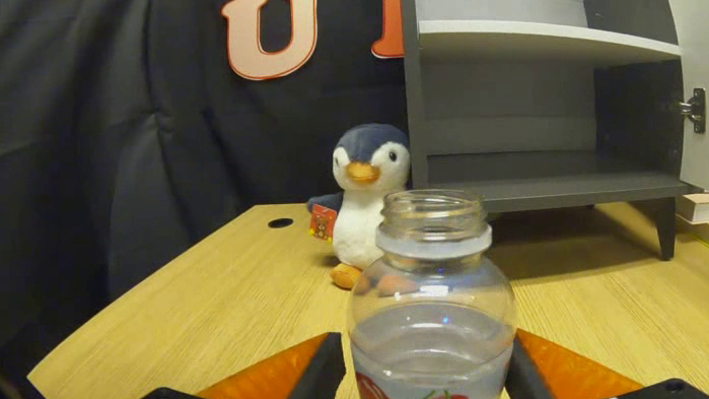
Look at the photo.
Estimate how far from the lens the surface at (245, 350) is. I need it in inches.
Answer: Somewhere near 12.4 inches.
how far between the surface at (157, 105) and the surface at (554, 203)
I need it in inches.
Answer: About 40.5 inches apart.
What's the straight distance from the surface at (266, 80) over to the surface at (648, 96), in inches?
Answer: Estimated: 33.4 inches.
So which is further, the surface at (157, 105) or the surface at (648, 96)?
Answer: The surface at (157, 105) is further away.
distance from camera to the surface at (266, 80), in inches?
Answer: Estimated at 31.7 inches.
